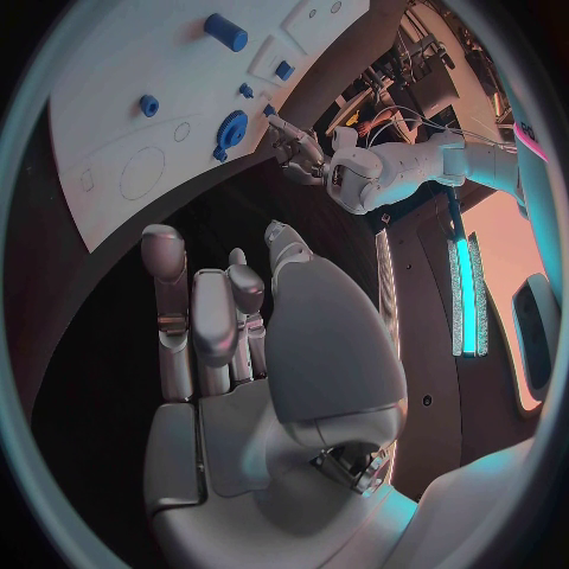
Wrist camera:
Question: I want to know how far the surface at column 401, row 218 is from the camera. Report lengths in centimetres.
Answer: Around 209.8 cm

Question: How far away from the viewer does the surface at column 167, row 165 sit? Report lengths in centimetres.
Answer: Around 15.9 cm

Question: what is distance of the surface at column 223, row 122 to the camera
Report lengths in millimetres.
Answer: Around 186 mm

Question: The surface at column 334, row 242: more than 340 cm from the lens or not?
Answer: Nope

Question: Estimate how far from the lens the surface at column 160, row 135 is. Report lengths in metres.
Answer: Around 0.115 m

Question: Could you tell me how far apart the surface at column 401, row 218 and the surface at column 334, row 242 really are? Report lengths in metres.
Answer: Around 1.630 m

